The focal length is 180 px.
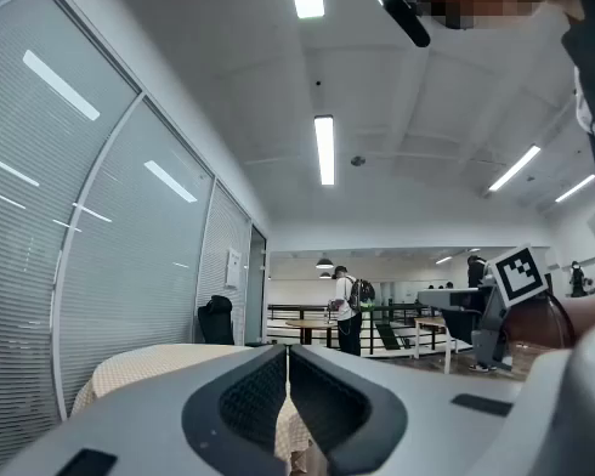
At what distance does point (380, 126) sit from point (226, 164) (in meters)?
2.397

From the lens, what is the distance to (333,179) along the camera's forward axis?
2688mm

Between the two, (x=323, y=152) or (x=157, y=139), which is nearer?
(x=157, y=139)

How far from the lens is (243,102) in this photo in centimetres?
212.3

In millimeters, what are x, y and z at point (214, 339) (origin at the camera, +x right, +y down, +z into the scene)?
(-705, 865, 1330)

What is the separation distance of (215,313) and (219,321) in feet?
0.297

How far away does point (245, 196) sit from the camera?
106.08 inches

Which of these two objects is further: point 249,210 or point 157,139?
point 249,210

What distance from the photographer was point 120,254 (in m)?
0.775

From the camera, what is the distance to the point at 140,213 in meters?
0.934

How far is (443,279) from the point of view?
14.035 feet

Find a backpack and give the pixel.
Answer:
(362, 292)

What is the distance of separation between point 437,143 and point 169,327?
14.741ft

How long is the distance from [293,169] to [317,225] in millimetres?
1204

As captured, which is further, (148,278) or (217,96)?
(217,96)

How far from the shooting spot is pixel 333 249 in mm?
3599

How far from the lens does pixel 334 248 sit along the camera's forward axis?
358.1 centimetres

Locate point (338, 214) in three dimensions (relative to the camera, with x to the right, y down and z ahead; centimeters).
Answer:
(84.3, -49.6, 380.1)
